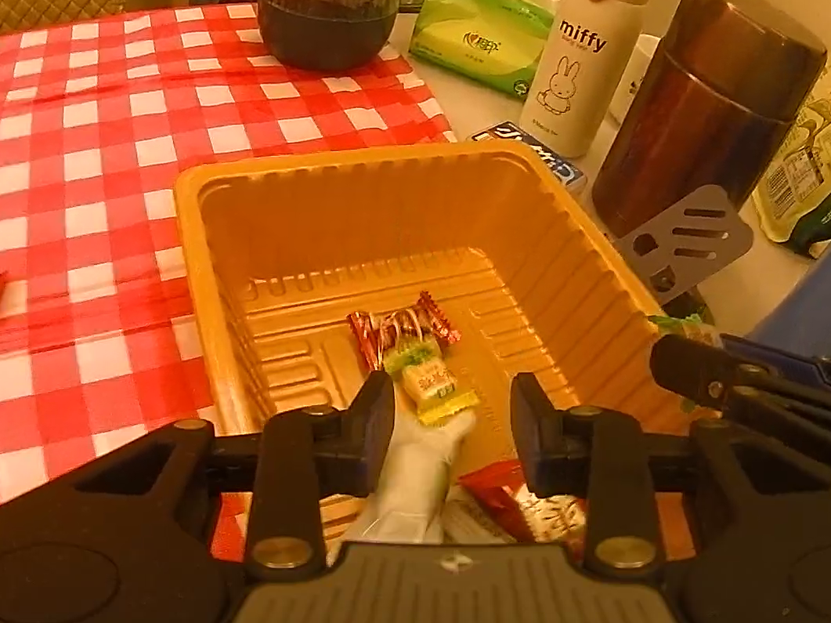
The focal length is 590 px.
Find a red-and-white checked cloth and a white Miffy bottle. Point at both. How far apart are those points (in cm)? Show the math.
Red-and-white checked cloth: pixel (32, 155), depth ≈ 33.2 cm
White Miffy bottle: pixel (597, 20), depth ≈ 40.3 cm
Difference across the image ≈ 41.7 cm
Depth difference = 40.3 - 33.2 = 7.1 cm
Total distance = √(difference across the image² + depth difference²) = √(41.7² + 7.1²) = 42.3 cm
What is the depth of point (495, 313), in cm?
34.5
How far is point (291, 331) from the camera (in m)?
0.298
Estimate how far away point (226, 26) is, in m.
0.514
